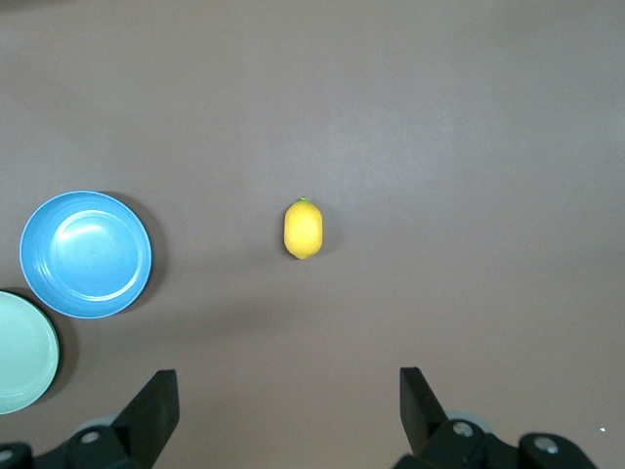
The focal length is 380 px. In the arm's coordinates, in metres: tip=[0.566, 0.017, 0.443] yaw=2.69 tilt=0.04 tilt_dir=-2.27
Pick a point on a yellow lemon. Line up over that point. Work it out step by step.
Yellow lemon: pixel (304, 230)
Spot straight below the gripper: (302, 255)
Offset right in the image ≈ 0.003 m
Offset up in the image ≈ 0.038 m
Image right, in the arm's axes = (cos(yaw), sin(yaw)) = (cos(2.69), sin(2.69)) = (-0.900, 0.436)
Image up, in the arm's axes = (-sin(yaw), cos(yaw)) = (-0.436, -0.900)
Move = offset right * image right + offset up * image up = 0.003 * (-0.900, 0.436) + 0.038 * (-0.436, -0.900) = (-0.019, -0.033) m
Target = tip + move = (0.566, 0.017) + (-0.019, -0.033) = (0.547, -0.016) m
Distance to move = sqrt((-0.019)^2 + (-0.033)^2) = 0.038 m
Lined up before moving (within 0.02 m)? 0.038 >= 0.02, so no
